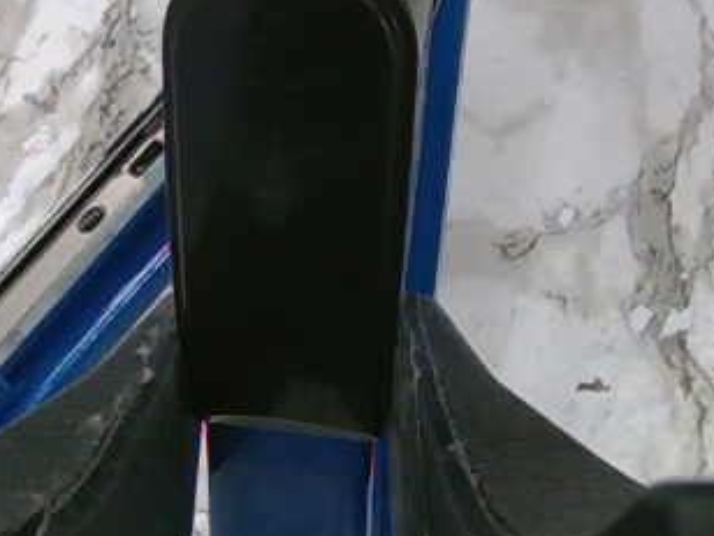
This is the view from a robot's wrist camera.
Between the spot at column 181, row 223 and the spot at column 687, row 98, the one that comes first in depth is the spot at column 181, row 223.
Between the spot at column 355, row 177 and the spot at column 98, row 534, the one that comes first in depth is the spot at column 98, row 534.
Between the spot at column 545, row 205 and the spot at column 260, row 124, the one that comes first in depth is the spot at column 260, row 124.
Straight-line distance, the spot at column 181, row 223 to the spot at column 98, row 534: thirty-nine millimetres.
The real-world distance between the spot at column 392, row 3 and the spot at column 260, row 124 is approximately seventeen millimetres.
